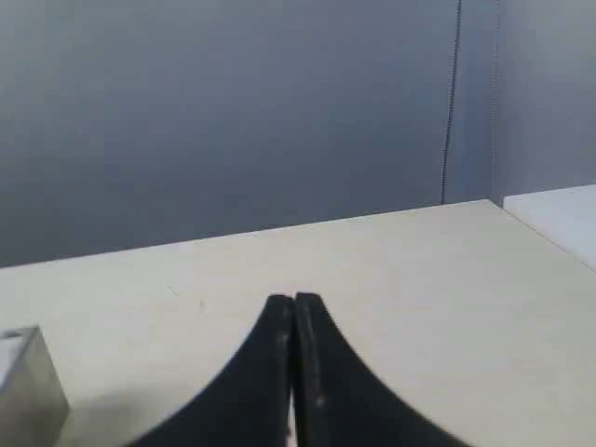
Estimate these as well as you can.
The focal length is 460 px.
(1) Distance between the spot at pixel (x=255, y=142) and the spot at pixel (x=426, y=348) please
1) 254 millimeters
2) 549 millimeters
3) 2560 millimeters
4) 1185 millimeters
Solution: 2
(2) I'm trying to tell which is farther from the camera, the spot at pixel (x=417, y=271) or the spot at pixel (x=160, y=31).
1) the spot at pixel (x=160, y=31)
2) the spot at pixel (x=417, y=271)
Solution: 1
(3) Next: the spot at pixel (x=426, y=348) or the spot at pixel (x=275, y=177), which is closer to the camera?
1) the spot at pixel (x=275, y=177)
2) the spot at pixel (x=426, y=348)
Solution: 2
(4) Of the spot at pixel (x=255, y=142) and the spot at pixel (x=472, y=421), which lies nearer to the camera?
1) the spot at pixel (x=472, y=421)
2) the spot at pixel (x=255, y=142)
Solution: 1
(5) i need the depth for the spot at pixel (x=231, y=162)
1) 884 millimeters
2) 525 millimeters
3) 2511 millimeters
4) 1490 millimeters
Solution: 1
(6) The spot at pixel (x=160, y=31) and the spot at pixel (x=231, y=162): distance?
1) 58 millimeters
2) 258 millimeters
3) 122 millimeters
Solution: 2
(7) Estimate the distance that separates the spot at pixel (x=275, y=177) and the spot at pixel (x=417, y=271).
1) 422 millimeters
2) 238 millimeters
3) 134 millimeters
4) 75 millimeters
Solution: 1
